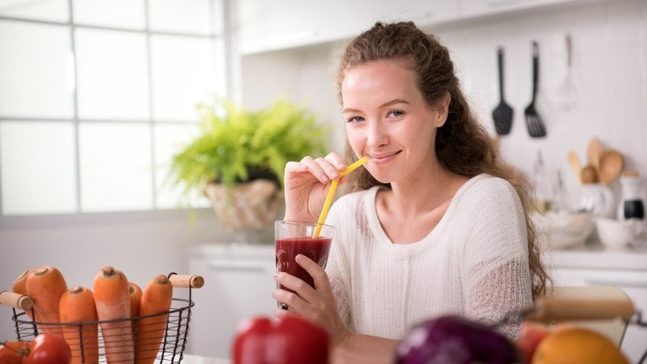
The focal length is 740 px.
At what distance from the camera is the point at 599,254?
272cm

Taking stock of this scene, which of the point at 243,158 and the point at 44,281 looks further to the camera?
the point at 243,158

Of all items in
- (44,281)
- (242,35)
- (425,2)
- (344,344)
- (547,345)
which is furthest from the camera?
(242,35)

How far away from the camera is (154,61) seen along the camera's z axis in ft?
13.3

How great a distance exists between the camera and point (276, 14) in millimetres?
4004

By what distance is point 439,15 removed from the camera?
131 inches

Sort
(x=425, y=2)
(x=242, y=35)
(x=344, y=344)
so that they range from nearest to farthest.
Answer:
(x=344, y=344) → (x=425, y=2) → (x=242, y=35)

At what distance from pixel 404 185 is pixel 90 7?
253 cm

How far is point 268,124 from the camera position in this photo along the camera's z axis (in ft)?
12.1

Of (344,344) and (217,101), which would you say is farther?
(217,101)

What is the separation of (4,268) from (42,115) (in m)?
0.77

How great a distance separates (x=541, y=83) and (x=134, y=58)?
2.11 metres

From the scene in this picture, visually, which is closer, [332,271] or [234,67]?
[332,271]

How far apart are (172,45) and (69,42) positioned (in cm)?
63

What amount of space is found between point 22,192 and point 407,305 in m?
2.30

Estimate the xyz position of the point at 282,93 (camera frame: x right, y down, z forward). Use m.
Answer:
(-0.25, -0.53, 4.42)

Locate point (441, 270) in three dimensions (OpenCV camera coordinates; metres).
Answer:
(0.28, 0.21, 1.74)

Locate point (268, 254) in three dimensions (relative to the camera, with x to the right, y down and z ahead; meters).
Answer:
(-0.27, 0.35, 3.59)

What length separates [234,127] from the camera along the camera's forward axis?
149 inches

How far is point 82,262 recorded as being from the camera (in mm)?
3539

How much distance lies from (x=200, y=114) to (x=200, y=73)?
0.43 metres

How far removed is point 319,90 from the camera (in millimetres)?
4355

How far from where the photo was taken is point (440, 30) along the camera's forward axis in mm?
3713
